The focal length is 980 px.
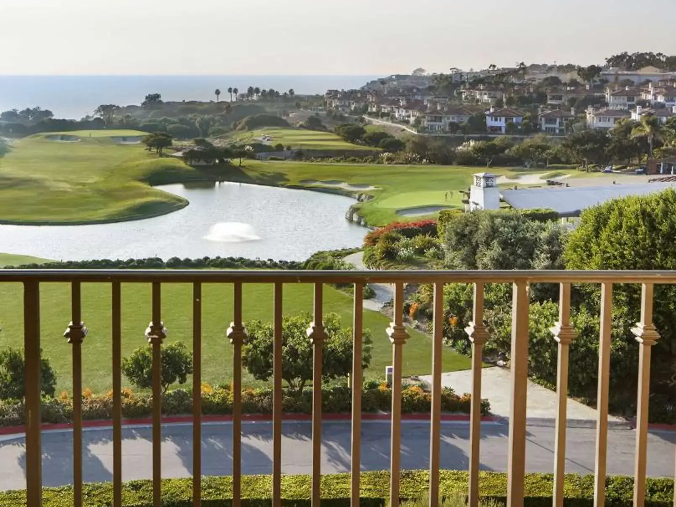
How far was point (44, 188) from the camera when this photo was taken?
1261 centimetres

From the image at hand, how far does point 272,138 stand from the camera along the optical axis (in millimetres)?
13068

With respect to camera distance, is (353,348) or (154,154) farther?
(154,154)

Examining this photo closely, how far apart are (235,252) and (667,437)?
274 inches

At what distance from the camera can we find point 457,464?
12.1 meters

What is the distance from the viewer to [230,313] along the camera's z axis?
14.6m

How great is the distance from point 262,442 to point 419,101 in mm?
5675

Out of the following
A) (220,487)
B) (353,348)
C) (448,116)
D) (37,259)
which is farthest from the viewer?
(448,116)

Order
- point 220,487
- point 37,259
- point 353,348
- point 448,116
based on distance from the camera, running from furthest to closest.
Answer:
point 448,116, point 37,259, point 220,487, point 353,348

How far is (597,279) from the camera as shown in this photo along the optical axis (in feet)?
7.37

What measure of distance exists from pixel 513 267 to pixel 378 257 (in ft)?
12.1

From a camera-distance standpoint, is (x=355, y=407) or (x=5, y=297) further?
(x=5, y=297)

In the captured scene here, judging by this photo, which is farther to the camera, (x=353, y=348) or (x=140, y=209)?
(x=140, y=209)

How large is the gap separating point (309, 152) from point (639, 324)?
11195mm

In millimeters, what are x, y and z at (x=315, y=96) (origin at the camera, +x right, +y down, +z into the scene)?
(-331, -2228, 14032)

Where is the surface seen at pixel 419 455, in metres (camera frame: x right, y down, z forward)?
(0.93, 2.33, 11.34)

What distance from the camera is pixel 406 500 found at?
9075mm

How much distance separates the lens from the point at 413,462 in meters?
11.0

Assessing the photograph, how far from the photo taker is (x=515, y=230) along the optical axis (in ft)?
49.5

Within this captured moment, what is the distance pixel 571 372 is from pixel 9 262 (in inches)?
322

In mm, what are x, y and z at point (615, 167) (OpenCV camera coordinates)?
(4111, -1282, 15185)

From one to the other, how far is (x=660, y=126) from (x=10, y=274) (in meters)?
14.3

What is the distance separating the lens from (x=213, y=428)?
13.0m
